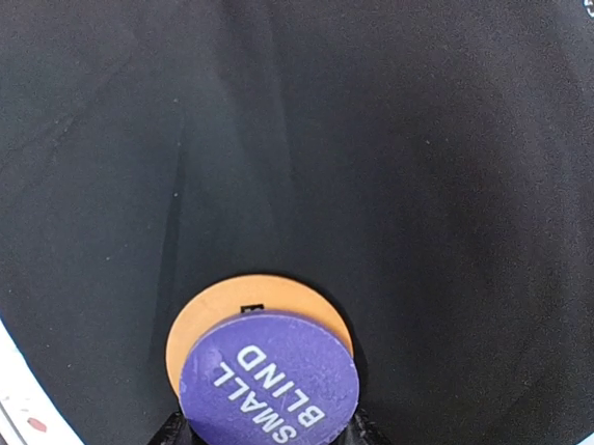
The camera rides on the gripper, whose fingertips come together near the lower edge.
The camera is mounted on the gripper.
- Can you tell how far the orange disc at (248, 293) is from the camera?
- approx. 8.3cm
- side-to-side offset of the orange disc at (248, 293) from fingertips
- 0.5cm to the left
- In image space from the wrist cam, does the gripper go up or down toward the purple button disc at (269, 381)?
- up
